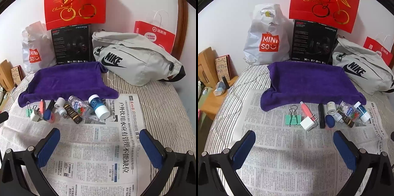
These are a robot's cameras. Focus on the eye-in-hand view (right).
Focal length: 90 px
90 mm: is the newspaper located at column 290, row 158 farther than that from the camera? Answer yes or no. Yes
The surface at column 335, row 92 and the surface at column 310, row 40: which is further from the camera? The surface at column 310, row 40
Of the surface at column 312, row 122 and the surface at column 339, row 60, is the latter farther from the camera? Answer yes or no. Yes
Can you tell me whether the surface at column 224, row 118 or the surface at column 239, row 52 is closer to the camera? The surface at column 224, row 118
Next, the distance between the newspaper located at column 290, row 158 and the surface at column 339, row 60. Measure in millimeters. Roughly 486 mm
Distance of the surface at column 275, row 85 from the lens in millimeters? Roughly 303 mm
